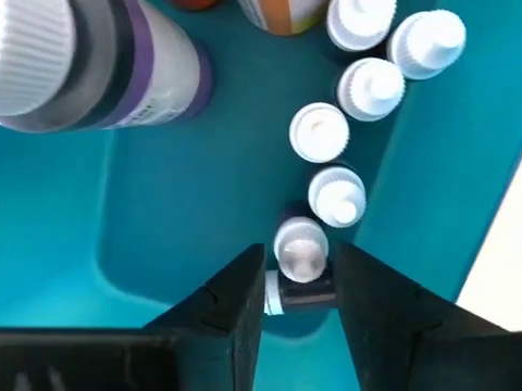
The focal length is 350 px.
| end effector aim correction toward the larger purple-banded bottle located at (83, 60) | left: 42 millimetres and up: 57 millimetres |
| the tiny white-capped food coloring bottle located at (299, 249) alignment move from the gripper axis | left: 1 millimetre and up: 3 millimetres |
